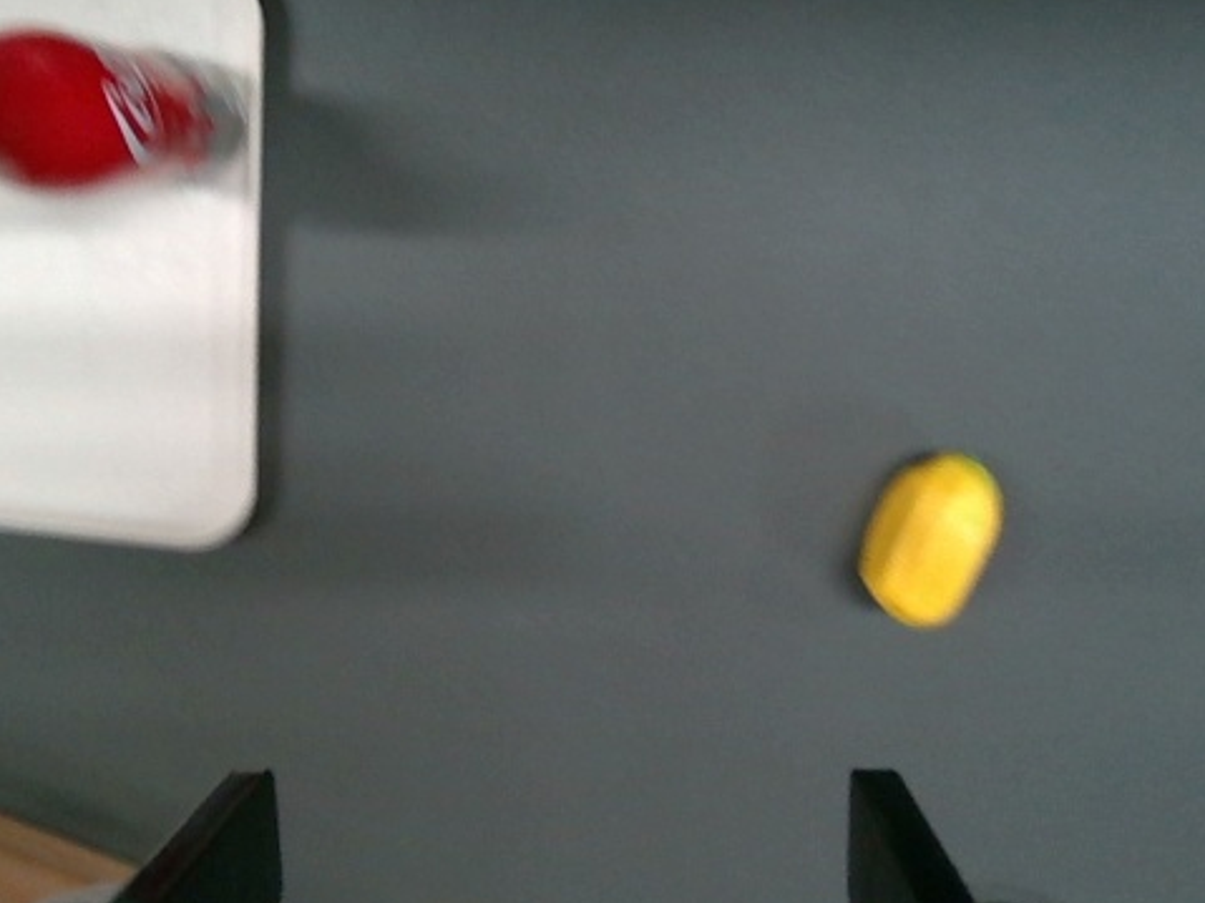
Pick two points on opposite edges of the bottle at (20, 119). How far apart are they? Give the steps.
Real size ≈ 4.6 cm
Endpoints: (12, 176), (35, 30)
Size in the image = √((35 - 12)² + (176 - 30)²) = 148 px
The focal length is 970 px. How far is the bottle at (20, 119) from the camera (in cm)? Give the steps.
Depth = focal length · real size / size in the image = 970 · 4.6 / 148 = 30.1 cm
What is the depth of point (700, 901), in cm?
54.4
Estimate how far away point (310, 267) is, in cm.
42.8
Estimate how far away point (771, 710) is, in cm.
50.6
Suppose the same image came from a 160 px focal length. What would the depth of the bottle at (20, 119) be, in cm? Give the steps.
Depth = focal length · real size / size in the image = 160 · 4.6 / 148 = 5.0 cm
